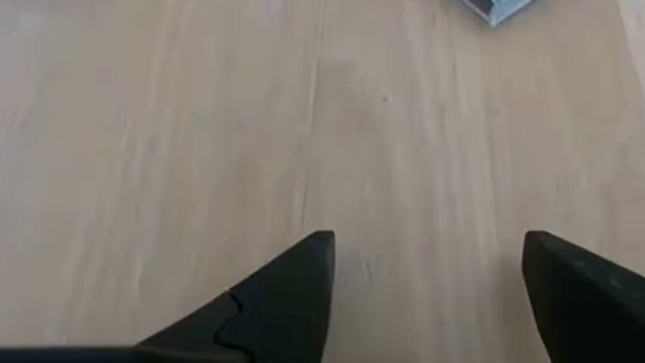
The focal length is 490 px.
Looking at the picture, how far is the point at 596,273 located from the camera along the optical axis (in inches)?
3.06

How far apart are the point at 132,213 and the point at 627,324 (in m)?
0.10

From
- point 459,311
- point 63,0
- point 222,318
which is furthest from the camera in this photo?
point 63,0

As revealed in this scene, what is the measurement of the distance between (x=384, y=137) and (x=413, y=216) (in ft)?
0.07

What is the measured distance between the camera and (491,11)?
13.5cm

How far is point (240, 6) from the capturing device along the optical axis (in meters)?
0.14

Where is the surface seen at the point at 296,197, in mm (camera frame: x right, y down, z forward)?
(-6, 4, 113)

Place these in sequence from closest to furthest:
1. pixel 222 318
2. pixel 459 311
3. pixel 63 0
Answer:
1. pixel 222 318
2. pixel 459 311
3. pixel 63 0

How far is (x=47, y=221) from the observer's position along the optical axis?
116 mm

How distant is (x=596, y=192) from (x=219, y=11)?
0.11 metres

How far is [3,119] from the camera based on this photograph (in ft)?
0.41

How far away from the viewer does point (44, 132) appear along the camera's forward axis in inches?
4.83

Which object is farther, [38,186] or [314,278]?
[38,186]

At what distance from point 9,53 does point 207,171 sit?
61 millimetres

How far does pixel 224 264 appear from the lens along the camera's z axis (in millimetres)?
110

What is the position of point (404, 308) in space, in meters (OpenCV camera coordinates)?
(0.018, 0.028, 0.108)

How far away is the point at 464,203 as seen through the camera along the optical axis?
117 mm

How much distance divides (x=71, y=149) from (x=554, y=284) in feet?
0.36

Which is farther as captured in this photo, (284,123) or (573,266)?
(284,123)

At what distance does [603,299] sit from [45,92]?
129 mm

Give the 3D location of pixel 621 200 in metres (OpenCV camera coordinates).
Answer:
(0.075, 0.005, 0.114)

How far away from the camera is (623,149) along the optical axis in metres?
0.12

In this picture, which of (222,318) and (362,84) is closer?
(222,318)
